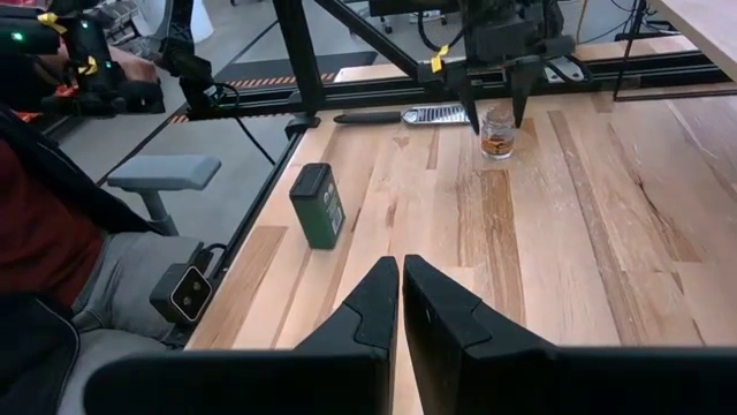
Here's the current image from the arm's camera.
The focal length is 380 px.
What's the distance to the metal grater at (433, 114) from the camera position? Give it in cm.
60.5cm
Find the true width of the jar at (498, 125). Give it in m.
0.043m
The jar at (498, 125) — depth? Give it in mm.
478mm
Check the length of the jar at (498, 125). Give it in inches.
3.0in
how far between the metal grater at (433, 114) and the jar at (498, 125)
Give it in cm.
14.7cm
